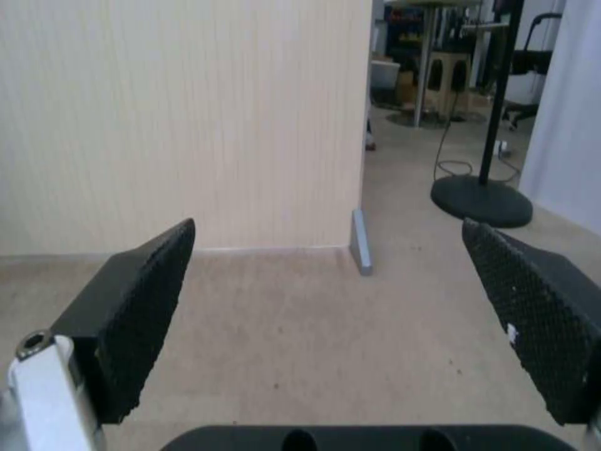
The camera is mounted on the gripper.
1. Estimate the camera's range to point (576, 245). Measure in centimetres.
108.3cm
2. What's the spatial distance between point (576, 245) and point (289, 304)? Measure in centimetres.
105.8cm
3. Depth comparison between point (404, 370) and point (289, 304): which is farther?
Point (289, 304)
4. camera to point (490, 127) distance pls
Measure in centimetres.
128.0cm
